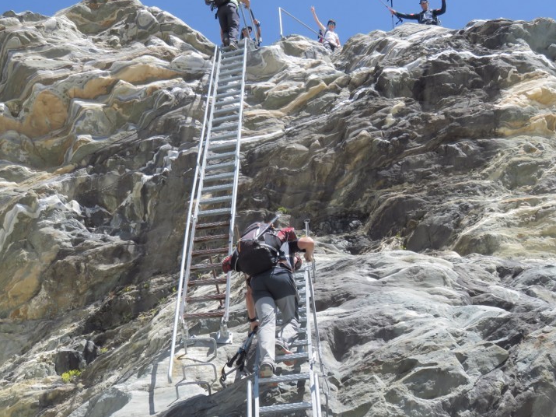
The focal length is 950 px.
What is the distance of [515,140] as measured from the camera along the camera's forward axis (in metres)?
13.2

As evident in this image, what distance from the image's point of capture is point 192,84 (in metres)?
17.6

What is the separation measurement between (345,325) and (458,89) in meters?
6.67

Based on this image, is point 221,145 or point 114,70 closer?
point 221,145

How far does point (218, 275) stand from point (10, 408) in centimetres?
311

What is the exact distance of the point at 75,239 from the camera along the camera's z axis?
14.5 m

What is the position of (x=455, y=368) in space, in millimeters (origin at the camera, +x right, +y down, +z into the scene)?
(1456, 1312, 7772)

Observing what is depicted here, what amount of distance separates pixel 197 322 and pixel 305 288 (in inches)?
69.0

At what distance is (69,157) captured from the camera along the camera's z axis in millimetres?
16428

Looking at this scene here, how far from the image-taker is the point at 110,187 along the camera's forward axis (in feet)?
50.4

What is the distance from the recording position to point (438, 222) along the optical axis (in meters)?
12.0

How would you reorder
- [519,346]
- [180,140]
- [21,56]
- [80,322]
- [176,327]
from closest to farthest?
[519,346], [176,327], [80,322], [180,140], [21,56]

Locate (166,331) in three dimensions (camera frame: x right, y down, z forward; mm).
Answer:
(-1259, 1377, 10699)

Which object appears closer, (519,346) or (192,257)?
(519,346)

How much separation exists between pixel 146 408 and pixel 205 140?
7.58 metres

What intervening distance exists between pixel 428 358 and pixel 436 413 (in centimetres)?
62

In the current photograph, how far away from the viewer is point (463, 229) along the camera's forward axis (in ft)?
38.4

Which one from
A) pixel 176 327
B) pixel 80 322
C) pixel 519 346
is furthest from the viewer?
pixel 80 322

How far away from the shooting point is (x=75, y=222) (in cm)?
1475

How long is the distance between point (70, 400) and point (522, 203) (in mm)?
5954

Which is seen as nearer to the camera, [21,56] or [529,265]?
[529,265]

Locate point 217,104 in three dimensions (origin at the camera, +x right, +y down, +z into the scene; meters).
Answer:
(-1.06, -1.81, 16.53)

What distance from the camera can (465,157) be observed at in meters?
13.2
